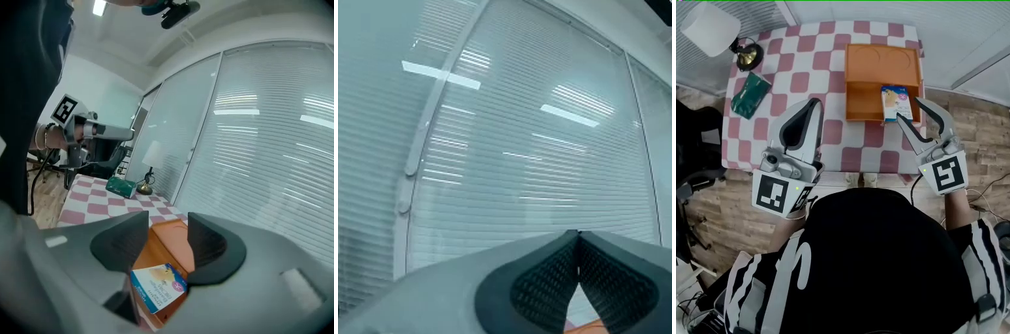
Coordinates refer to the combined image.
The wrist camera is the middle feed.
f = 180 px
Please tell me the depth of pixel [606, 43] as seen from the camera. Use a full sentence.
Answer: In this image, the depth of pixel [606, 43] is roughly 1037mm.
How much distance separates the camera from pixel [667, 59]? Use a full sentence.
Answer: From where the picture was taken, pixel [667, 59] is about 1449mm away.
Find the depth of pixel [486, 53]. Use a full sentence.
Answer: The camera depth at pixel [486, 53] is 691mm.
